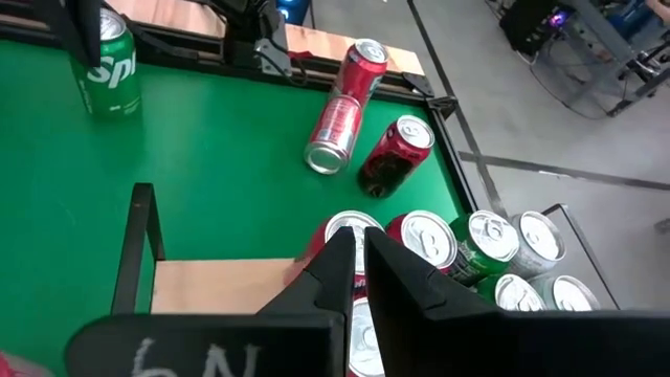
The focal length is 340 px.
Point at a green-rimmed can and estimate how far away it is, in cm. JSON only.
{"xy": [485, 234], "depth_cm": 31.4}
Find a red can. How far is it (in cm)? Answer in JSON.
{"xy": [401, 151], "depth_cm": 43.1}
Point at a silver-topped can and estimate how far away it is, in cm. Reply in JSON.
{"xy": [540, 252], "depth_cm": 33.0}
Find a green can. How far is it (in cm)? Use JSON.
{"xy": [108, 84], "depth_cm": 38.3}
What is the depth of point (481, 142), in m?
2.159
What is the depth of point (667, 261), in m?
2.128
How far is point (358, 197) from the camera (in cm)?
50.5
